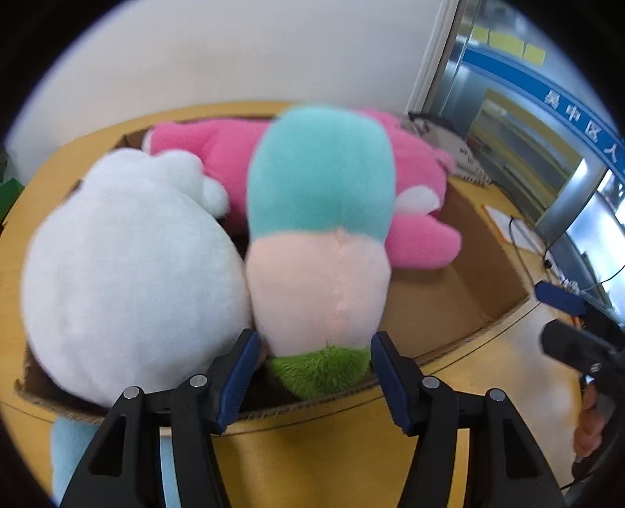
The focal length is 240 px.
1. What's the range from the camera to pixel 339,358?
5.1 inches.
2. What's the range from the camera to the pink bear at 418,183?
9.1 inches.
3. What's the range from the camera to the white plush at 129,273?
3.7 inches.
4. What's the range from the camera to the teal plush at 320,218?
5.6 inches.
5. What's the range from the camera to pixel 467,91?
23.6 inches.
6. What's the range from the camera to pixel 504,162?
22.4 inches.
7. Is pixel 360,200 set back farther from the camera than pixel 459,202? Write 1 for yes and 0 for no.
0
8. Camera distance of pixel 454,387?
8.2 inches.
